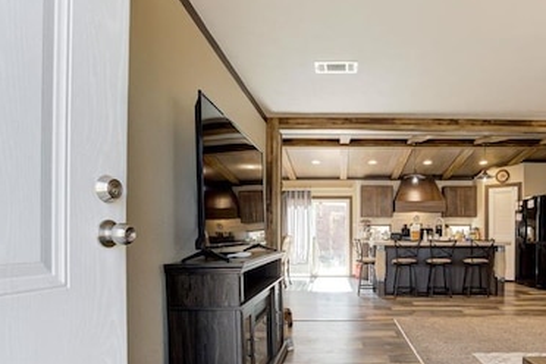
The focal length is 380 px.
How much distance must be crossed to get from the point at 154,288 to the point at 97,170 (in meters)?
1.15

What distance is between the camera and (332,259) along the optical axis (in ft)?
28.9

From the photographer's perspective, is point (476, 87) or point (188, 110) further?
point (476, 87)

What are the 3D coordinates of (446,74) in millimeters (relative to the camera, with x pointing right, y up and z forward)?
(1513, 919, 3203)

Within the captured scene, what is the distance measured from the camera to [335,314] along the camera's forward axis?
4.66m

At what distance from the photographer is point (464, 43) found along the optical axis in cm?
267

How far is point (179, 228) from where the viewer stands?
6.94ft

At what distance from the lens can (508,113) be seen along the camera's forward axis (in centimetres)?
419

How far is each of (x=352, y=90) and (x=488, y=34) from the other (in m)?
1.36

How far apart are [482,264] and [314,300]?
2.93 metres

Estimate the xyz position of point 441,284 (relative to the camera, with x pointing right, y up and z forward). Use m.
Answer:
(2.90, -1.75, 5.96)

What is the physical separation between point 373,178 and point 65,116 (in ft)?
27.0

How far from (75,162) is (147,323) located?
119 cm

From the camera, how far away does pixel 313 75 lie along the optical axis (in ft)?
11.1

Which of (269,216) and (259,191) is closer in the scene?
(259,191)

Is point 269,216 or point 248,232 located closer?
point 248,232

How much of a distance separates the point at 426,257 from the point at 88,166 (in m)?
6.16

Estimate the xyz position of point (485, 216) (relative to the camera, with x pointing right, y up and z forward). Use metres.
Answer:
(4.80, -0.76, 7.83)

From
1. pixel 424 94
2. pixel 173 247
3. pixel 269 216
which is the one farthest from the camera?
pixel 269 216

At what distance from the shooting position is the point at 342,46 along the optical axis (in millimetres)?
2837

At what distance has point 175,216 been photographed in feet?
6.81

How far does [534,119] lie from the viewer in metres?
4.34

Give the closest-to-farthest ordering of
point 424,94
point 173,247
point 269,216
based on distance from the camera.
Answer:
1. point 173,247
2. point 424,94
3. point 269,216
